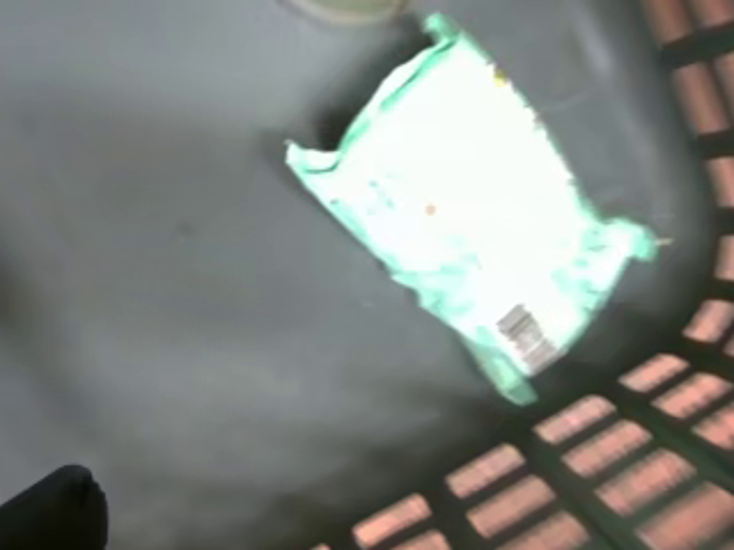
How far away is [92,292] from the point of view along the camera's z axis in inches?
10.11

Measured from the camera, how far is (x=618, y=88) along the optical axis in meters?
0.274

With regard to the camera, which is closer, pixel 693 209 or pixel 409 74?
pixel 409 74

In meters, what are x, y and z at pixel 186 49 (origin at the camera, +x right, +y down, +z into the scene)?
(-0.060, -0.076, 0.250)

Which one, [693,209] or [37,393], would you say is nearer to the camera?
[37,393]

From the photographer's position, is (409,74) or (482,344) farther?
(482,344)

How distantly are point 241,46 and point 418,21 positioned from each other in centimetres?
6.3

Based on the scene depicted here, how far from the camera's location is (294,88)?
25.8 cm

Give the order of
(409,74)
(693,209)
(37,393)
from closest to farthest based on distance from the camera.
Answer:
(409,74) → (37,393) → (693,209)

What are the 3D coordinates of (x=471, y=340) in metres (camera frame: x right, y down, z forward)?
(0.037, 0.023, 0.263)

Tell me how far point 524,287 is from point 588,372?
5.0 centimetres

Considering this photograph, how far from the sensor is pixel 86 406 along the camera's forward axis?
0.261 meters

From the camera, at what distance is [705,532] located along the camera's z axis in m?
0.191

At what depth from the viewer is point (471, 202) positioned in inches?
9.74

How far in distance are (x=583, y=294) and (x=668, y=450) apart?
6.2 cm

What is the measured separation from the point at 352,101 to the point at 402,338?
87 millimetres

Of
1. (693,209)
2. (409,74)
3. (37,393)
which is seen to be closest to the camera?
(409,74)

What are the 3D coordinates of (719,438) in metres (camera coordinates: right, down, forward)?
(0.106, 0.049, 0.220)

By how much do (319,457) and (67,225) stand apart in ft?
0.391

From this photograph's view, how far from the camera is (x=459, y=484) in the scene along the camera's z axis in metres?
0.259

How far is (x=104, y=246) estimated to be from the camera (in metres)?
0.255

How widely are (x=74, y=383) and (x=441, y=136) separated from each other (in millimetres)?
149

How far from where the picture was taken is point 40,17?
0.242 m
